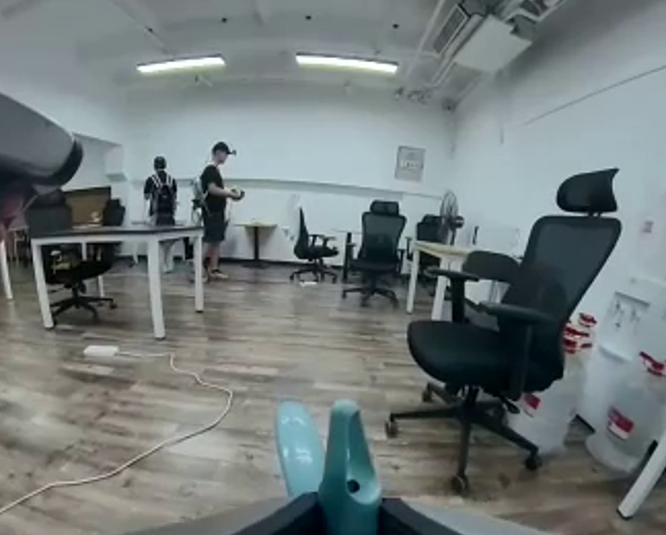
[request] Estimate the camera's range to pixel (611, 501).
A) 23.5 cm
B) 70.4 cm
C) 40.7 cm
[reply] B
[request] Pixel (79, 377) vs pixel (173, 291): is the first one farther from the camera?
A) No
B) Yes
[reply] A
[request] Going by depth from the camera, is pixel (531, 445) the nearer one relative to pixel (358, 108)?
A) Yes
B) No
[reply] A
[request] In three-dimensional space, how far apart are pixel (79, 377) and pixel (519, 363)?
A) 109.3 cm
B) 29.0 cm
C) 56.3 cm
D) 212.2 cm
[reply] D
[request] depth from camera for pixel (519, 363)
A) 23.8 cm
B) 36.2 cm
C) 84.0 cm
D) 55.1 cm
[reply] C
[request] Depth to pixel (198, 470), please.
A) 181.5 cm
B) 89.3 cm
[reply] B
[request] how far between pixel (358, 108) and pixel (531, 445)
A) 523.2 cm
B) 279.2 cm
[reply] A
